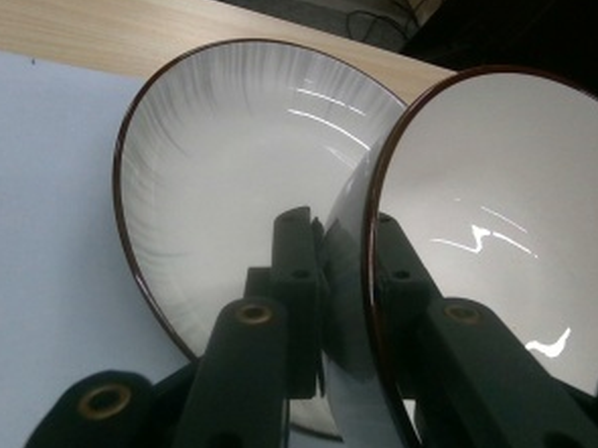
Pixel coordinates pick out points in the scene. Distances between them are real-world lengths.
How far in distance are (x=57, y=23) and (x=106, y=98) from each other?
72 mm

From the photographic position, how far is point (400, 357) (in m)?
0.074

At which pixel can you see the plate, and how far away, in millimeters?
[236, 177], 198 millimeters

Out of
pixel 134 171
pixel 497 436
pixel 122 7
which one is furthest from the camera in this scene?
pixel 122 7

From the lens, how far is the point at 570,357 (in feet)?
0.535

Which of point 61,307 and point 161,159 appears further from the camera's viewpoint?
point 161,159

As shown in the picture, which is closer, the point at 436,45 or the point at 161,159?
the point at 161,159

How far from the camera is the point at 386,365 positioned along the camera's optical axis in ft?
0.229

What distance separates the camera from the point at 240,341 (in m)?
0.063

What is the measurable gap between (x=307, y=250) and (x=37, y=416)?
106mm

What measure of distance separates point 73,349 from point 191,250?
52 mm

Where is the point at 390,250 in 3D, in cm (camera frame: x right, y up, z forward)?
(1.7, -0.5, 8.4)

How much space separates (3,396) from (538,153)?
18.4 centimetres

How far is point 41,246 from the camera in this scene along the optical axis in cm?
15.0

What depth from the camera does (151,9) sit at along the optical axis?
0.258 m

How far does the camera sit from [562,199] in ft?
0.512

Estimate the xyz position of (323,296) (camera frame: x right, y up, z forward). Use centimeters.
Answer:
(0.4, -1.3, 8.1)

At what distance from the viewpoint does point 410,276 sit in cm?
7.5
